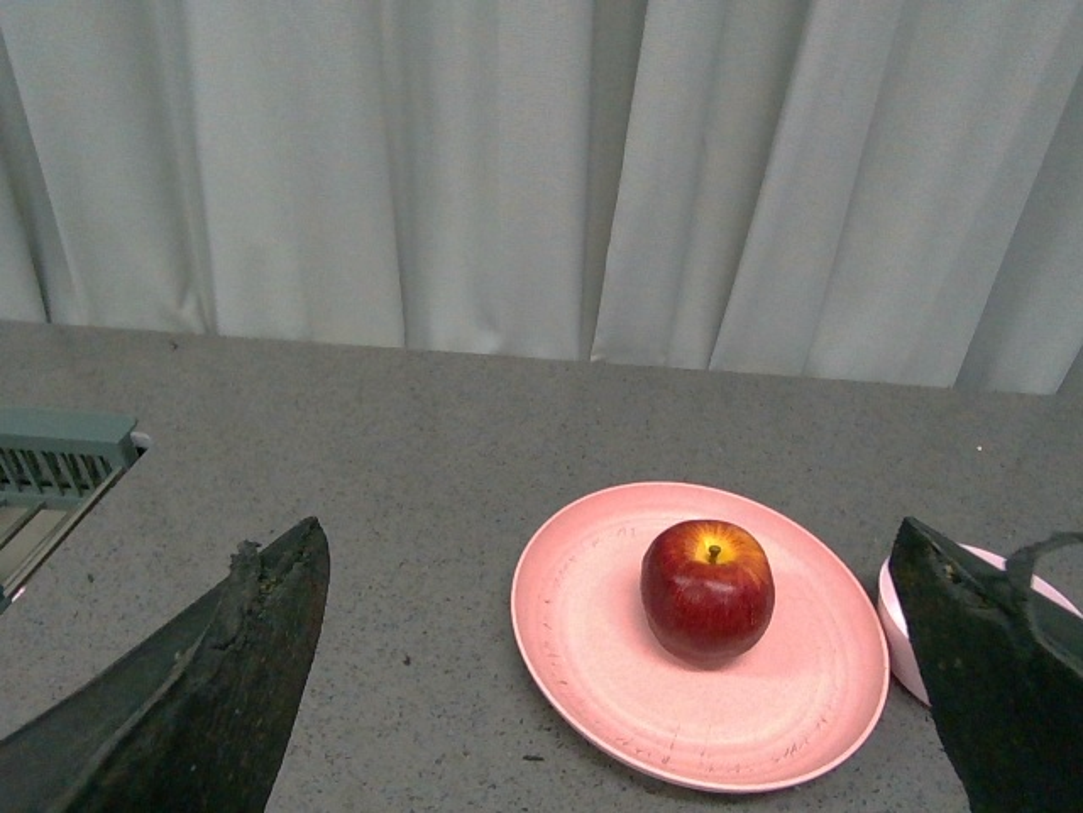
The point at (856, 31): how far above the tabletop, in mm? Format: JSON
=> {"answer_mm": 326}
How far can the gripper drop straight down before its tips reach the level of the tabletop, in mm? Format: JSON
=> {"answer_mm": 277}
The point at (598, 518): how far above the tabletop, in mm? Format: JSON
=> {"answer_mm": 20}
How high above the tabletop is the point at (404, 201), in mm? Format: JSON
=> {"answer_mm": 158}
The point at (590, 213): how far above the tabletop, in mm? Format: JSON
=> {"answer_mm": 157}
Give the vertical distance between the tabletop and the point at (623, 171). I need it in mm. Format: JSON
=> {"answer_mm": 205}
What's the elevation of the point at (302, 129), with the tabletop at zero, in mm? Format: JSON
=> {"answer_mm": 221}
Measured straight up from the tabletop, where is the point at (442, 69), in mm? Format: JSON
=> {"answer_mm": 276}
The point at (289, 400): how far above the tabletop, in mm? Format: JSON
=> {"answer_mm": 0}
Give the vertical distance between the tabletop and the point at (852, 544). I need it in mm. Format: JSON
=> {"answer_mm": 0}
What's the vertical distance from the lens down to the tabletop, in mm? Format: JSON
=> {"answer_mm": 347}
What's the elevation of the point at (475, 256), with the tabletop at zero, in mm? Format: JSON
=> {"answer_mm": 109}
